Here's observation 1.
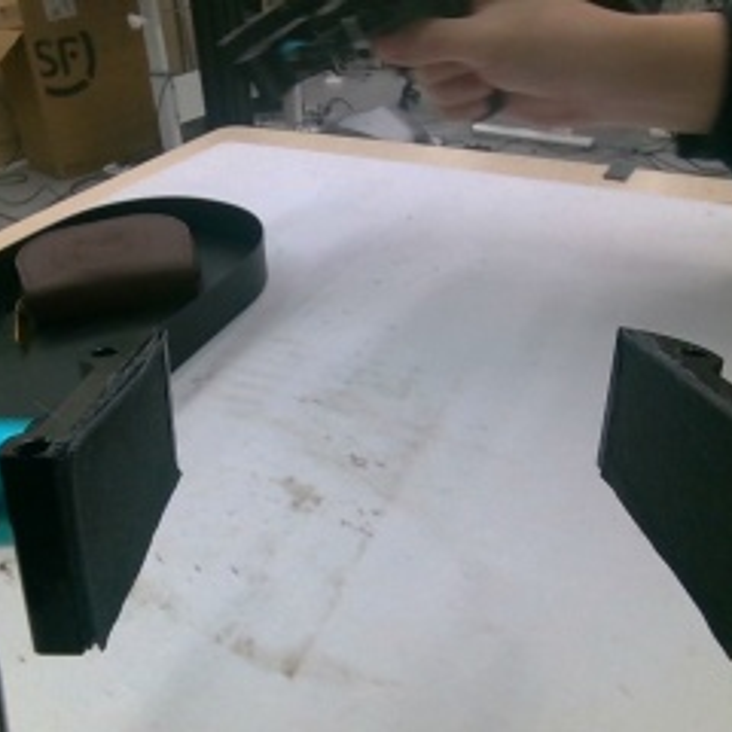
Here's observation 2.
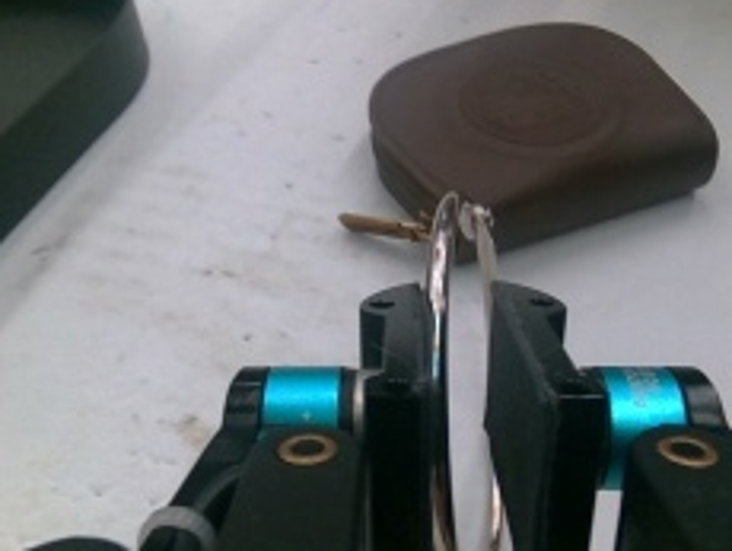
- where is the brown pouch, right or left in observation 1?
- Left.
